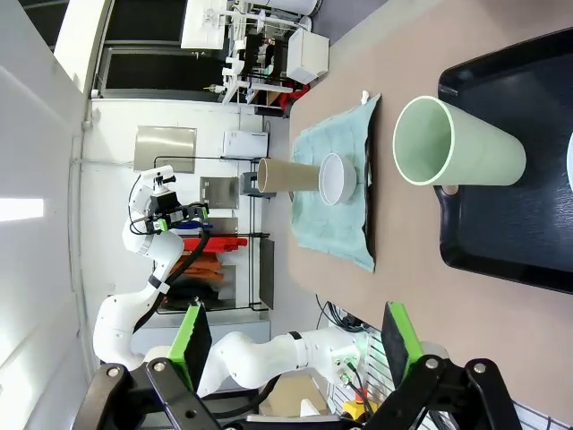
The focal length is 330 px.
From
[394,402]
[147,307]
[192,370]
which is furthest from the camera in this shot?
[147,307]

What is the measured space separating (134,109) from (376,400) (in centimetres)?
418.7

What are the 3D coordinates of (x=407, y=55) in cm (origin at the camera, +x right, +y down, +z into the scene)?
(21.3, -30.1, 51.1)

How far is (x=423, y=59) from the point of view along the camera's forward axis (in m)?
0.476

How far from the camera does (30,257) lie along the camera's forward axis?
7.150ft

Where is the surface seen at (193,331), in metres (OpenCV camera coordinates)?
(-0.038, 0.043, 0.119)

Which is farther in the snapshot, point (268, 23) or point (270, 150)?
point (270, 150)

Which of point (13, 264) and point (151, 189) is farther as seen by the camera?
point (13, 264)

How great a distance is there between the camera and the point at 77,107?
3.233 meters

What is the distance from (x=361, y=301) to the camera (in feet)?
2.230

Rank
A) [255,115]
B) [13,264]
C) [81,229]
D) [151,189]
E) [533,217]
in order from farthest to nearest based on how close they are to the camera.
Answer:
[255,115]
[81,229]
[13,264]
[151,189]
[533,217]

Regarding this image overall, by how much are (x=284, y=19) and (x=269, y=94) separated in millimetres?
878

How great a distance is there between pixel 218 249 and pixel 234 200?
2.201 ft

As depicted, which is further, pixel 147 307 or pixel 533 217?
pixel 147 307

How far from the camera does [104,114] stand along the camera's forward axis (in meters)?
3.589

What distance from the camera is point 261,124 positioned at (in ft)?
13.904

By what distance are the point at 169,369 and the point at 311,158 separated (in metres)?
0.840

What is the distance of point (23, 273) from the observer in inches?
79.06

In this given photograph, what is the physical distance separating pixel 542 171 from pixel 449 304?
0.240m

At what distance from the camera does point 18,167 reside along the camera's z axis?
1977 millimetres

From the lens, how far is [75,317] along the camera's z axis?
3080 millimetres

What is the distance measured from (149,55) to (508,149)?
15.223 ft

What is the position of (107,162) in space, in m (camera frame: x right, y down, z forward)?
(-2.307, -0.749, 3.618)
